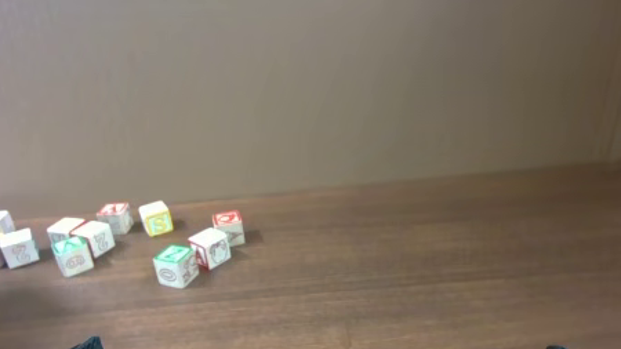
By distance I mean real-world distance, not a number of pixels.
distance from the spot at pixel 11,181 to the spot at pixel 204,260 is roughly 328 millimetres
Seen from the camera, the spot at pixel 11,181 lies at a depth of 597 millimetres.
The picture puts the spot at pixel 258,326 at a depth of 376 millimetres.
Comparing how far the spot at pixel 289,203 and the spot at pixel 204,260 are from the camera, the nearer is the spot at pixel 204,260.
From where the picture was taken, the spot at pixel 159,236 is about 540 millimetres away.
